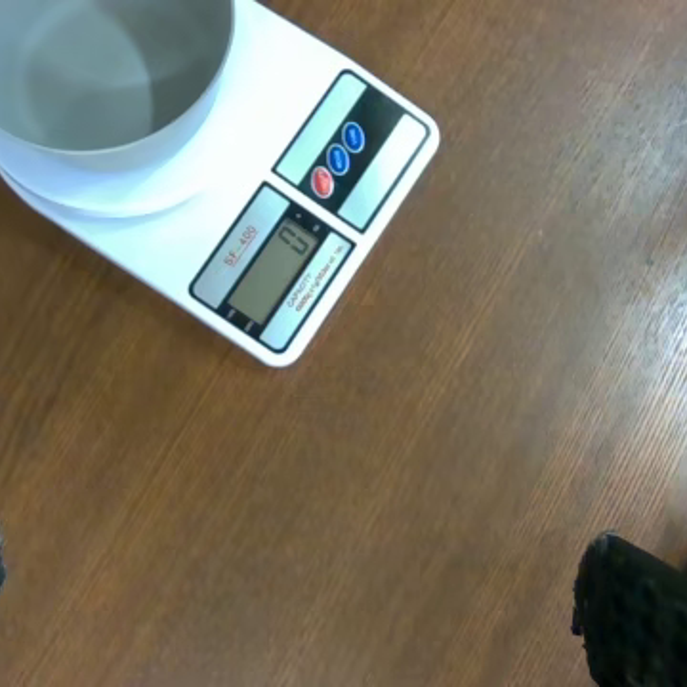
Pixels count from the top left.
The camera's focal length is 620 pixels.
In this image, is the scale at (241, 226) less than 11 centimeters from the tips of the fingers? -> no
